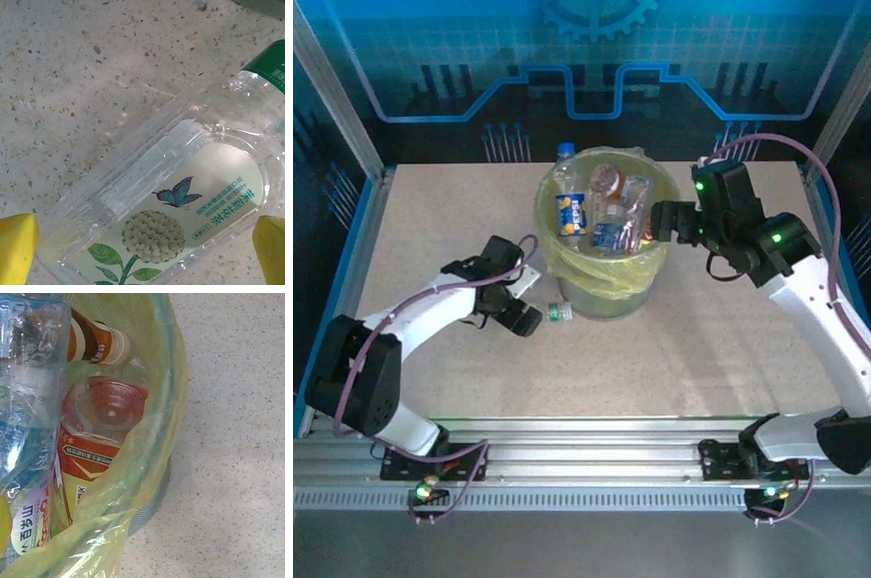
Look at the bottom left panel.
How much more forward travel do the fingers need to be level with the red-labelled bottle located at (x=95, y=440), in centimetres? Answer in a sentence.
The forward distance from the fingertips along the tool axis to the red-labelled bottle located at (x=95, y=440) is 9.1 centimetres.

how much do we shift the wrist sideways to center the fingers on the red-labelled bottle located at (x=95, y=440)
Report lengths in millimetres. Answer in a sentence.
The arm's lateral step to align the jaws with the red-labelled bottle located at (x=95, y=440) is 39 millimetres left.

